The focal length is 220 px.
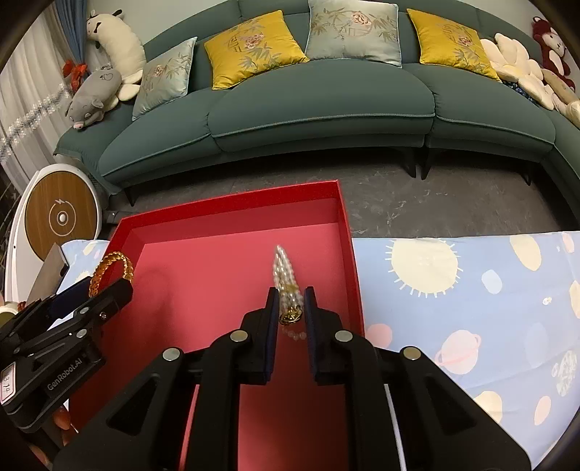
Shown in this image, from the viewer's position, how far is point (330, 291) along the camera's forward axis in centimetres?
16.3

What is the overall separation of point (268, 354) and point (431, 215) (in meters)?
0.740

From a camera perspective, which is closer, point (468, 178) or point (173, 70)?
point (468, 178)

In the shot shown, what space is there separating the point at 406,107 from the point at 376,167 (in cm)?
34.7

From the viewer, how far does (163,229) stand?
0.708 feet

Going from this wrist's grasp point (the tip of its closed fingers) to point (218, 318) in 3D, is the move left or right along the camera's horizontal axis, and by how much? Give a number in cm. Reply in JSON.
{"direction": "left", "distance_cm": 5.9}

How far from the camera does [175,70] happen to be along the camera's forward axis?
0.753m

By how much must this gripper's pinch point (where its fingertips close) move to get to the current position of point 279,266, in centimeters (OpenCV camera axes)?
(-1.0, -1.2, 4.2)

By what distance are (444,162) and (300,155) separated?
659mm

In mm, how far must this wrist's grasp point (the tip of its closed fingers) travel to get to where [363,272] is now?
68

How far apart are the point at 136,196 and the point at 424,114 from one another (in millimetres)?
1463

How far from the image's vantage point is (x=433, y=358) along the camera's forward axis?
11.3 cm

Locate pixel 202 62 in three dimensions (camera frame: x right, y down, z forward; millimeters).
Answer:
(-446, -873, 811)

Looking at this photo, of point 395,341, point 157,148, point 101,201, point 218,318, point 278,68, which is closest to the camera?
point 395,341

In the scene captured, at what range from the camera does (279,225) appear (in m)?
0.205

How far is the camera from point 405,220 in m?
0.641

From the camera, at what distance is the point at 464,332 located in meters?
0.115

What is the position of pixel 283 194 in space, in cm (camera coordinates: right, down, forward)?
(-0.5, -3.3, 17.7)

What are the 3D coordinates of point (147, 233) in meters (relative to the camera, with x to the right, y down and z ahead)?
(-0.166, -0.002, 0.221)

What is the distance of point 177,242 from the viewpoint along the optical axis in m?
0.227

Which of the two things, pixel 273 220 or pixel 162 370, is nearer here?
pixel 162 370

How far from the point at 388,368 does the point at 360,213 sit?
2.215ft

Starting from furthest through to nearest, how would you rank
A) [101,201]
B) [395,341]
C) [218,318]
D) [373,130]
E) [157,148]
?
1. [101,201]
2. [157,148]
3. [373,130]
4. [218,318]
5. [395,341]

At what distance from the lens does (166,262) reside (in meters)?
0.213

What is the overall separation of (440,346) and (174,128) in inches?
33.61

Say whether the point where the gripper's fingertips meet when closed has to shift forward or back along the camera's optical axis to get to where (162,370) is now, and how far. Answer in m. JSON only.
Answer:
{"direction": "back", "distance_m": 0.079}
